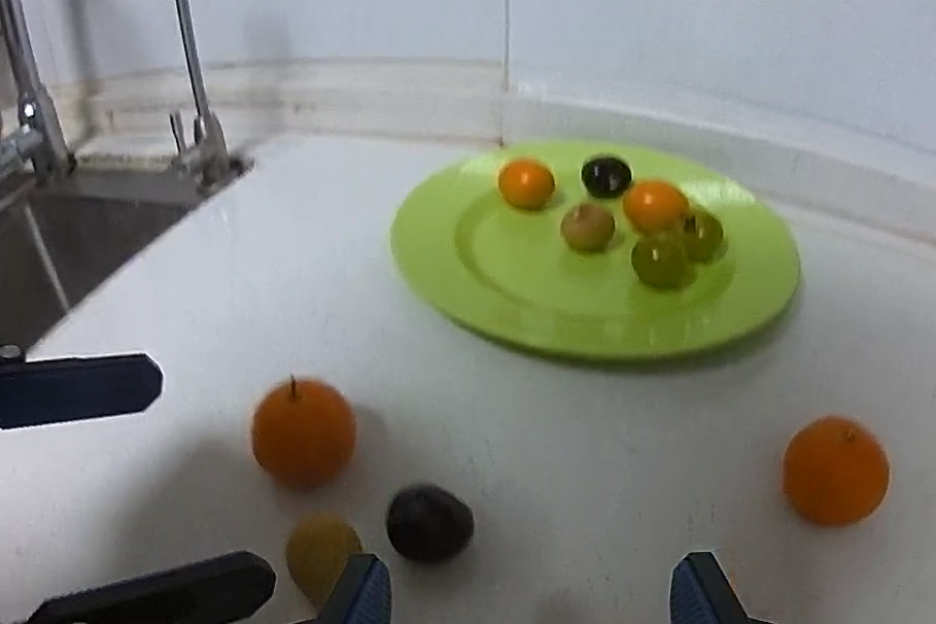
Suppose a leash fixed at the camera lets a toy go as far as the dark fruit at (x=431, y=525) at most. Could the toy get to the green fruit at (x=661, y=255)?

no

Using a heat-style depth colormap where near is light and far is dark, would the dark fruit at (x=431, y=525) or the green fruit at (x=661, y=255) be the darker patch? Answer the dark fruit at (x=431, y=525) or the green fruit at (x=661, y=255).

the green fruit

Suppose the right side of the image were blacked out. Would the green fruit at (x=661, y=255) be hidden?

yes

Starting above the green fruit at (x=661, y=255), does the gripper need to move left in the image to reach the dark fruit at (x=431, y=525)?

yes

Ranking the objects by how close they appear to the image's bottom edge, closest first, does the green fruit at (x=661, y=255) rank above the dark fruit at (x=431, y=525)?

no

